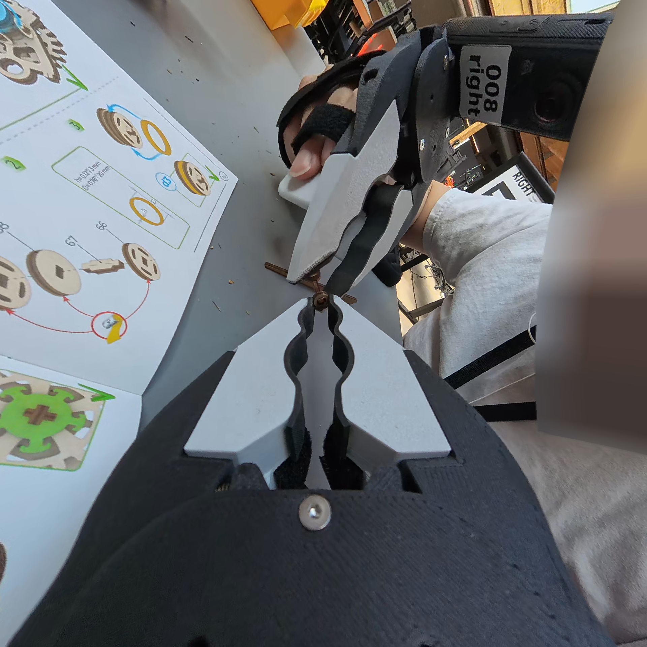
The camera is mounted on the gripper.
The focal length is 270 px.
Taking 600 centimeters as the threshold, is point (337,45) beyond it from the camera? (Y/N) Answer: N
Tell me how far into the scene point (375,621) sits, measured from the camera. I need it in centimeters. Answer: About 3.9 centimeters from the camera.
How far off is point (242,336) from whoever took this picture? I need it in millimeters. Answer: The camera is 145 millimeters from point (242,336).
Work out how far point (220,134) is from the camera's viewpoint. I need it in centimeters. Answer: Close to 18.9 centimeters.
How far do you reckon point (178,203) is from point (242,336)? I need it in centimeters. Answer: Roughly 7.6 centimeters in a straight line.
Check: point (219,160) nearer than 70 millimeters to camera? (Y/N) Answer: N
